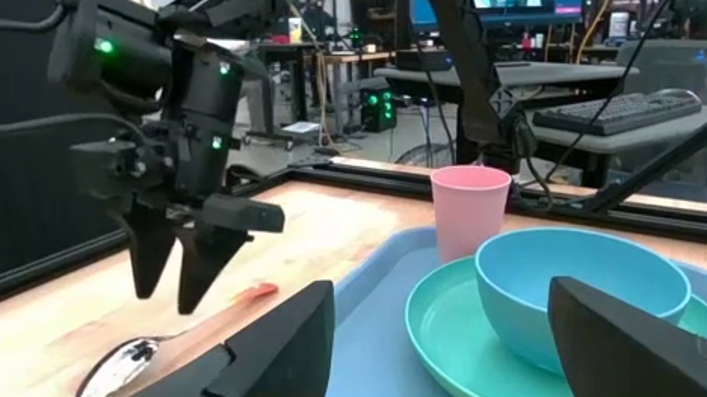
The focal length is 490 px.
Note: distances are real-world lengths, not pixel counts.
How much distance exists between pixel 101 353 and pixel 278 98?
5.075 meters

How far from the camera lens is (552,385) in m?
0.339

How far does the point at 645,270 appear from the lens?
0.368 m

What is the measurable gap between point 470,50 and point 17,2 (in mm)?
2136

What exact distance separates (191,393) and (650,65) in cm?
257.6

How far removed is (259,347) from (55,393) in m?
0.390

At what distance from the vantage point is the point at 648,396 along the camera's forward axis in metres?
0.067

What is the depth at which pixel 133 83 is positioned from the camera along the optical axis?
14.63 inches

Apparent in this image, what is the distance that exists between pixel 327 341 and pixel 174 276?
498 millimetres

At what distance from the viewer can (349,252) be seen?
599mm

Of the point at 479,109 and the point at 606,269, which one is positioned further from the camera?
the point at 479,109

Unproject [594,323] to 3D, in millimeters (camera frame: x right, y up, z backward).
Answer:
(42, -22, -82)

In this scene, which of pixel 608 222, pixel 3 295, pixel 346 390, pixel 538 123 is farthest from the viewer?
pixel 538 123

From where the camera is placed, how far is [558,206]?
67.9cm

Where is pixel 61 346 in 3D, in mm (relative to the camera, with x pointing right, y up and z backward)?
(-251, -128, -438)

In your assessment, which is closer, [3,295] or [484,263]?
[484,263]

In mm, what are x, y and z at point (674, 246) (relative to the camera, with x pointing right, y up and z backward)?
(402, -60, -578)

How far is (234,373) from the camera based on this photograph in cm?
6.7

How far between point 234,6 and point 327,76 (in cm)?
504.7

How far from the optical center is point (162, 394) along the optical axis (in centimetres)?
6.2

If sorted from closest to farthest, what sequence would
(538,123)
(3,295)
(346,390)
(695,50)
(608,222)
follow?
1. (346,390)
2. (3,295)
3. (608,222)
4. (538,123)
5. (695,50)

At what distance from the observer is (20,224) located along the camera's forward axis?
7.318 ft

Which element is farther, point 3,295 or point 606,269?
point 3,295
